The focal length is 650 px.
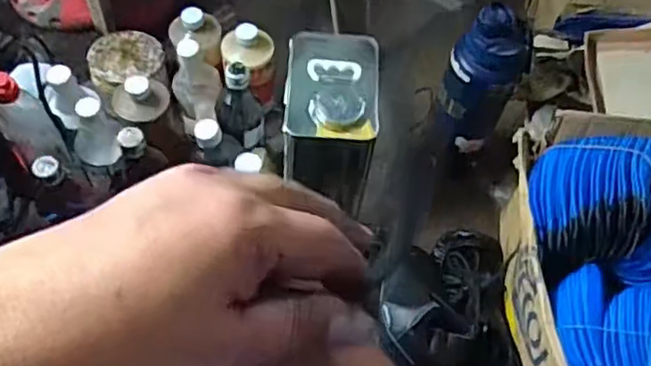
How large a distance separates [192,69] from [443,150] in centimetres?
37.7

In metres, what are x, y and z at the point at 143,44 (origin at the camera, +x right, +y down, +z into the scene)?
(-0.270, -0.205, 0.969)

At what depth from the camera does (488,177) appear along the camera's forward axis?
0.948 m

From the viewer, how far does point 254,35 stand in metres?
0.906

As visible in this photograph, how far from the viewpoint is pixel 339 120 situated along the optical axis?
744 millimetres

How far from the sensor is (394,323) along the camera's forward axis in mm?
673

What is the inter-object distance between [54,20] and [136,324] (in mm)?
1018

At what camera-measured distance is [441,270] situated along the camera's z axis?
0.810 m

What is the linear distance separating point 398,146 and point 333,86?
220 millimetres

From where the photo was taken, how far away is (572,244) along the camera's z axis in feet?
2.191

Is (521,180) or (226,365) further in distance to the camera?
(521,180)

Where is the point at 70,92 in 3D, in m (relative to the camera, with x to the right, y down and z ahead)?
(-0.316, -0.112, 0.810)

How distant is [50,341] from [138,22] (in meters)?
1.047

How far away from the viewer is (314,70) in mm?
784

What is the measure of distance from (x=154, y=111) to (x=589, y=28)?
1.978ft

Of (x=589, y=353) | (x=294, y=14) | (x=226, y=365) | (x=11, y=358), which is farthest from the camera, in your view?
(x=294, y=14)

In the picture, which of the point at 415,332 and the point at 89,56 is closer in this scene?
the point at 415,332

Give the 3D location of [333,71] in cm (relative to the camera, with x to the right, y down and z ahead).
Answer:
(1.0, -13.3, 78.4)

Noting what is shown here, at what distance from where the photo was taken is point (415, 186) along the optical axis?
946 mm

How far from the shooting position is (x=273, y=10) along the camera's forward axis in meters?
1.165

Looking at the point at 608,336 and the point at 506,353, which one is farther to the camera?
the point at 506,353

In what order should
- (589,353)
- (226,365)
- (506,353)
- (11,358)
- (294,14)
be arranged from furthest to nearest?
(294,14), (506,353), (589,353), (226,365), (11,358)

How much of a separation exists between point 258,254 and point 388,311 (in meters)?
0.504
